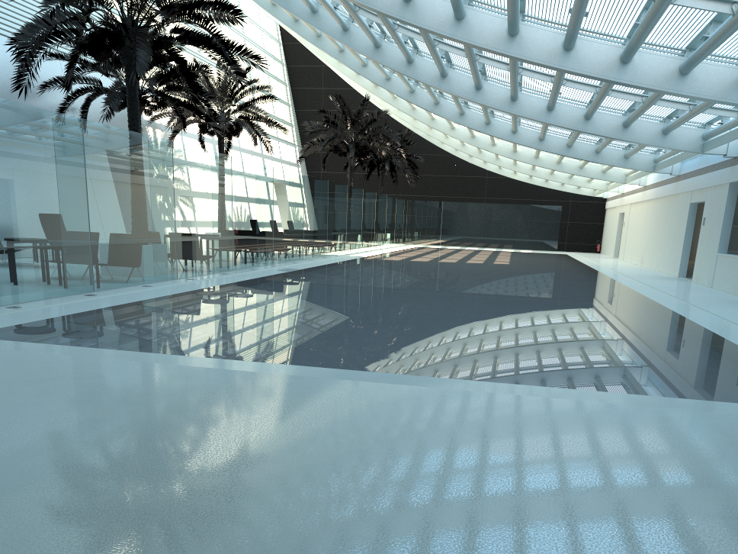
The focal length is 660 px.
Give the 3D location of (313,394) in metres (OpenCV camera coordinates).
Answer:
(-0.43, 0.90, 5.07)

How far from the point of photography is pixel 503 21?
1224 centimetres

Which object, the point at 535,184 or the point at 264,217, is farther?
the point at 535,184

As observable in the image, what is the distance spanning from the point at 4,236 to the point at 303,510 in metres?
7.89

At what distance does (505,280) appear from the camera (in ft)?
58.6

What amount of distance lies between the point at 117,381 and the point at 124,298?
576cm

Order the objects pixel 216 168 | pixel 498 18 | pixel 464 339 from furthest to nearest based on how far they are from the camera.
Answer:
pixel 216 168 → pixel 498 18 → pixel 464 339

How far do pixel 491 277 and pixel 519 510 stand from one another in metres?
15.9

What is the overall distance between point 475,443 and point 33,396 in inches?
124

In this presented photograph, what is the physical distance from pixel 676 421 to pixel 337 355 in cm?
338

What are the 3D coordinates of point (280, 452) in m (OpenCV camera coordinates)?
(-0.51, 1.00, 3.74)

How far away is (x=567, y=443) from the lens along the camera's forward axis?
410 cm

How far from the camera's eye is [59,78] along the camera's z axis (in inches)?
772

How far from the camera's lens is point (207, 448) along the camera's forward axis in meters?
3.76

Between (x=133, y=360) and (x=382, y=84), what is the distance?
801 inches

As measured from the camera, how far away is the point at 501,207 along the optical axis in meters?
41.4

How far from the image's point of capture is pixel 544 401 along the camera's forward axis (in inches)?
203

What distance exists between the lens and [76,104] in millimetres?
21976

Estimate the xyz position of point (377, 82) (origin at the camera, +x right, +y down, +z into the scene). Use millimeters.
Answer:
(312, -6659, 24953)

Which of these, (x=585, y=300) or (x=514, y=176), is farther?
(x=514, y=176)

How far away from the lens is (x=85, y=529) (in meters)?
2.68

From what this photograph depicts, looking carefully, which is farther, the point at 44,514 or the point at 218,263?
the point at 218,263

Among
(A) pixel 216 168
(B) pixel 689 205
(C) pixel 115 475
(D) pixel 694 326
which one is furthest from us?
(B) pixel 689 205
